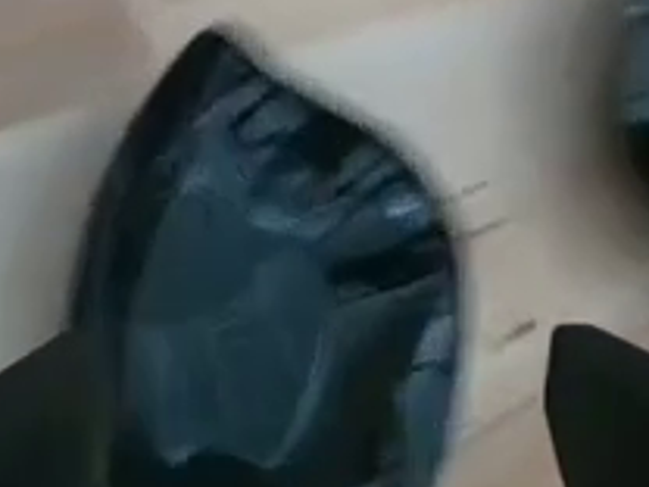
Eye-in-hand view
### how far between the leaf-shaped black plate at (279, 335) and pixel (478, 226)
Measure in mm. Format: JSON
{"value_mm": 80}

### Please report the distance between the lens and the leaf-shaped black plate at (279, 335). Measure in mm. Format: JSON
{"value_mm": 186}

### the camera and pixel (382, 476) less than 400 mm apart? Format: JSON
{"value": true}

